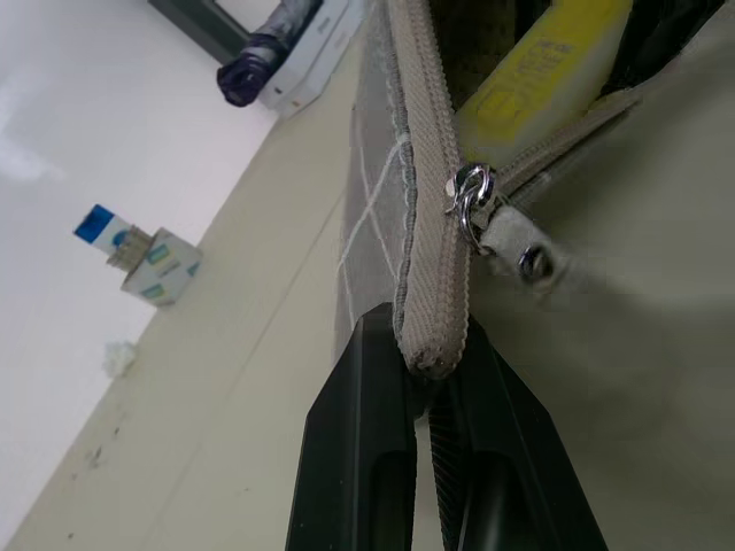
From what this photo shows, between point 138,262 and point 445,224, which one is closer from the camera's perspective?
point 445,224

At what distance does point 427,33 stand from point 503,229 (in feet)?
0.151

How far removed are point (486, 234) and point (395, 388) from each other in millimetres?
30

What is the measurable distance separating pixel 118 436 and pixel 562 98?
0.467 m

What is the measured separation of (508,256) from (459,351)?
0.022 m

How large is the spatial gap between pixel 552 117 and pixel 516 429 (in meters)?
0.080

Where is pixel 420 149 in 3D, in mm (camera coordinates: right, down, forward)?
(9, -23, 80)

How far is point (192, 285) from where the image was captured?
52.5 centimetres

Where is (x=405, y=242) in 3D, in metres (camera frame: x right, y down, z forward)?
(0.006, -0.006, 0.075)

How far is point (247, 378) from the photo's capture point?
0.912 ft

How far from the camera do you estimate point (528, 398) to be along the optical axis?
0.066m

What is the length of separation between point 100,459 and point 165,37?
0.661 m

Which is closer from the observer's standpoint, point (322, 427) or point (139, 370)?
point (322, 427)

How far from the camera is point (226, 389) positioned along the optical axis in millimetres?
293

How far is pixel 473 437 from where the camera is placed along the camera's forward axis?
61mm

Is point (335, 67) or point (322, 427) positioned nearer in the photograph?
point (322, 427)

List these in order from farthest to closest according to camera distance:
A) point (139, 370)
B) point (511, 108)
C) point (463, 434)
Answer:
point (139, 370)
point (511, 108)
point (463, 434)

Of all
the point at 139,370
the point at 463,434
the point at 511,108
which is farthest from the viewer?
the point at 139,370

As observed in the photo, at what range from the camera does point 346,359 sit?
7.1 centimetres

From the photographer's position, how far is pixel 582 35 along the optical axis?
0.373 ft

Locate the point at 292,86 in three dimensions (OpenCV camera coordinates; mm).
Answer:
(-87, -225, 530)

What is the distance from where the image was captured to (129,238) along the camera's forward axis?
516 mm

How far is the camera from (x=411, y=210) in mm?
76
